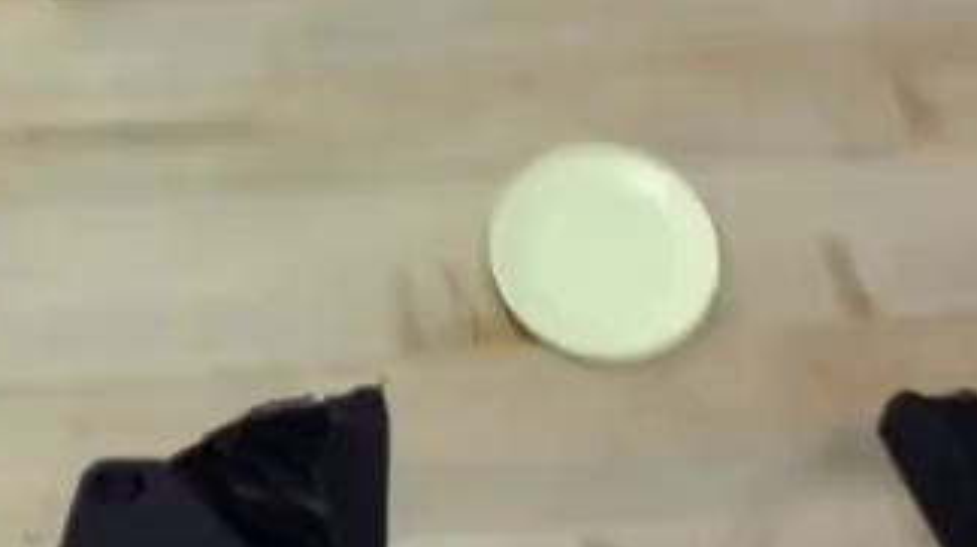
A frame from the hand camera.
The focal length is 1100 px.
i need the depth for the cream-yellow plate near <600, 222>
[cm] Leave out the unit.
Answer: 55.6
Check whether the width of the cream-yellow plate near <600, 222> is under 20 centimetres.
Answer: Yes.
